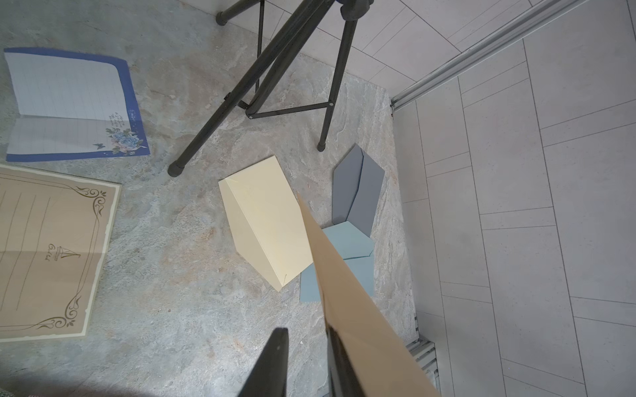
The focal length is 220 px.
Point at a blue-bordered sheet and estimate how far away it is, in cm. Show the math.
Location: (80, 117)
Endpoints: (76, 52), (78, 158)
Span in the image = √((78 - 76)² + (158 - 52)²) = 106 px
Real span ≈ 13.6 cm
Depth = focal length · real span / span in the image = 220 · 13.6 / 106 = 28.2 cm
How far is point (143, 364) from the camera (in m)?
0.303
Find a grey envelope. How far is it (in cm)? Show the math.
Location: (358, 174)
Endpoints: (348, 220), (363, 152)
Span in the image = √((363 - 348)² + (220 - 152)²) = 70 px
Real span ≈ 18.6 cm
Depth = focal length · real span / span in the image = 220 · 18.6 / 70 = 58.5 cm
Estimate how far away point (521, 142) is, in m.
0.509
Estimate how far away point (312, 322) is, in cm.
45.5
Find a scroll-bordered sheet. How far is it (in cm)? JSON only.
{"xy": [56, 208], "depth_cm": 27.4}
